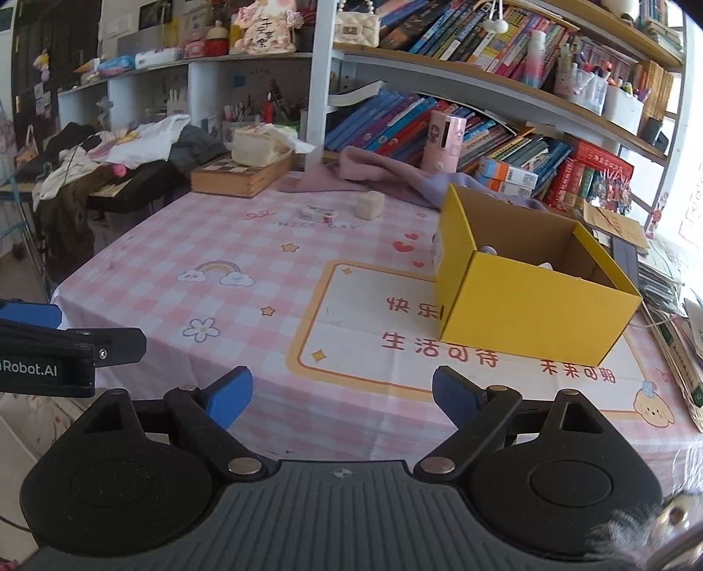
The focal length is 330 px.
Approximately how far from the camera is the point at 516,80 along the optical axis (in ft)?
1.92

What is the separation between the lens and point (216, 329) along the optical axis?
329 millimetres

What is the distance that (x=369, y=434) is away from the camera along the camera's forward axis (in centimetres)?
29.1

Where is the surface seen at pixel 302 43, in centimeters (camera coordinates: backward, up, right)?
(-64.3, 62.3, -9.5)

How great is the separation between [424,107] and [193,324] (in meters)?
0.70

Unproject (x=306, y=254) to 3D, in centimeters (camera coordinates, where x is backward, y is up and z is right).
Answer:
(-46.4, 5.4, -4.8)

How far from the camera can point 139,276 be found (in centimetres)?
38.4

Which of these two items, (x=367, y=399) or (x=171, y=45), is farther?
(x=171, y=45)

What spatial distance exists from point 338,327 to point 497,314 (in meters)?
0.17

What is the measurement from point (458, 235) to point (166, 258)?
0.39m

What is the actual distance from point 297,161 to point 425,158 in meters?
0.33

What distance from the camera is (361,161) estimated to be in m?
0.67

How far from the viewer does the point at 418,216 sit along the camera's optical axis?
62.0cm

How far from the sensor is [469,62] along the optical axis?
1.942 ft

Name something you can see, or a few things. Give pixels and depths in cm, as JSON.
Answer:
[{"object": "cream cube", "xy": [370, 205], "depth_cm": 56.1}, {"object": "open yellow cardboard box", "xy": [527, 316], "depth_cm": 30.6}, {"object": "small flat white-and-red packet", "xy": [318, 214], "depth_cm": 55.0}]

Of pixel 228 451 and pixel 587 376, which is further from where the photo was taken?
pixel 587 376

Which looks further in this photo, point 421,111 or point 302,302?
point 421,111

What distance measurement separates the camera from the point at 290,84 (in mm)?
884
